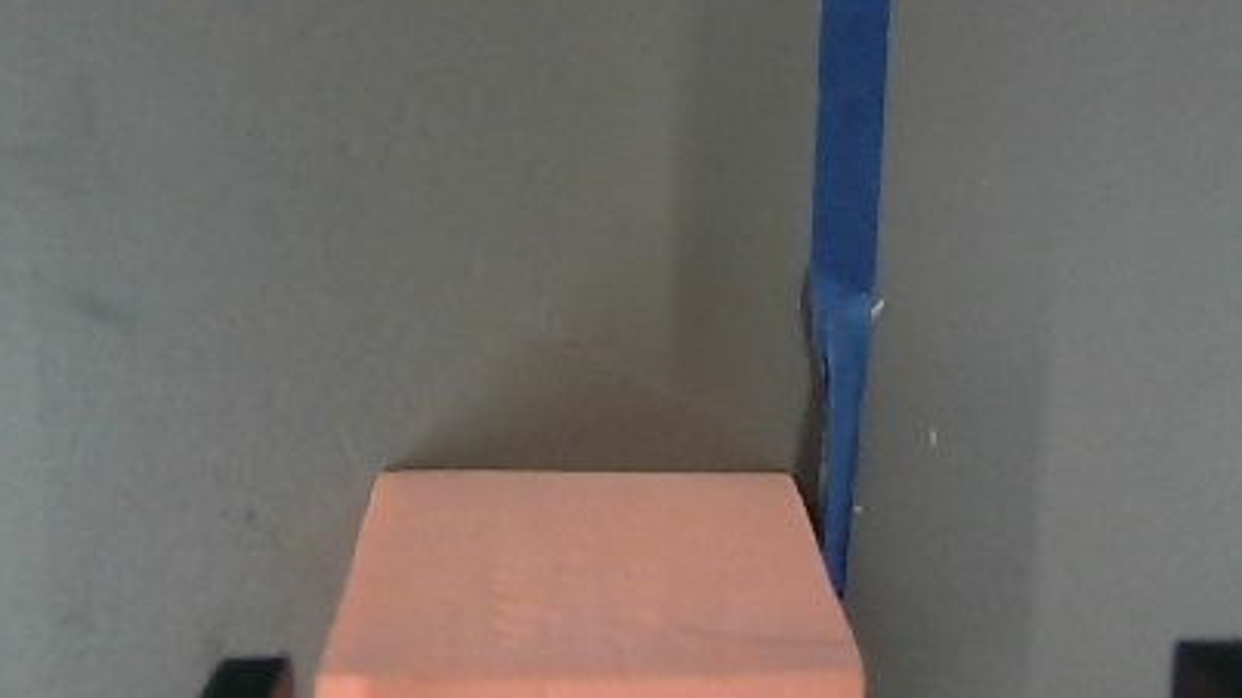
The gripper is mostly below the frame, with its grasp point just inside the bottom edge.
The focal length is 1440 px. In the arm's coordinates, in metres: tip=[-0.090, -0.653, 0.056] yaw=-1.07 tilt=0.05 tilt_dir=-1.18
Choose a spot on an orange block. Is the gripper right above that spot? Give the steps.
Orange block: pixel (588, 696)
Spot straight below the gripper: (724, 682)
Gap right in the image ≈ -0.015 m
Gap up in the image ≈ 0.002 m
Image right, in the arm's axes = (cos(yaw), sin(yaw)) = (cos(-1.07), sin(-1.07)) = (0.480, -0.877)
Image up, in the arm's axes = (-sin(yaw), cos(yaw)) = (0.877, 0.480)
Move = gap right × image right + gap up × image up = -0.015 × (0.480, -0.877) + 0.002 × (0.877, 0.480) = (-0.005, 0.014) m
New position = tip + move = (-0.090, -0.653) + (-0.005, 0.014) = (-0.095, -0.639) m
Distance to move = √((-0.005)² + 0.014²) = 0.015 m
Lined up (within 0.02 m)? 0.015 < 0.02, so yes
